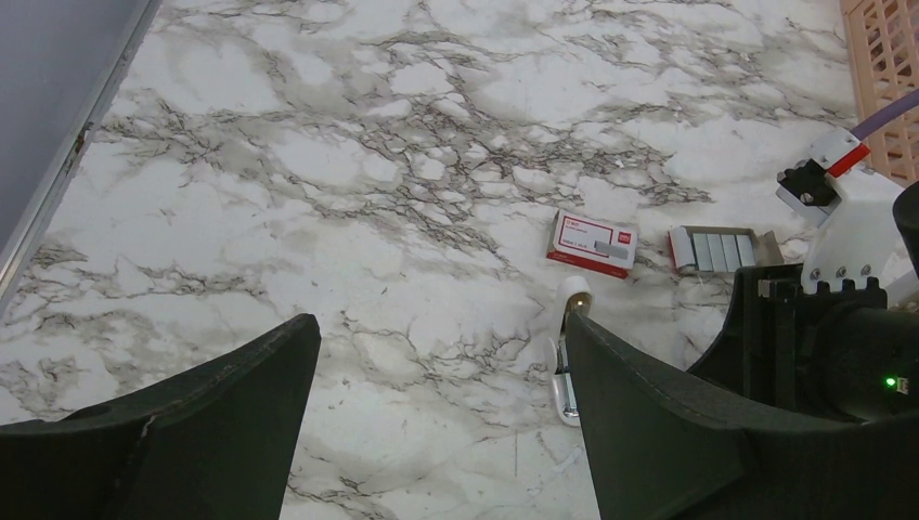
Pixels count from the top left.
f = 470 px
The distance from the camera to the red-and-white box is thirty-eight centimetres.
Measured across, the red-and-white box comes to four centimetres.
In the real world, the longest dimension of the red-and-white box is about seven centimetres.
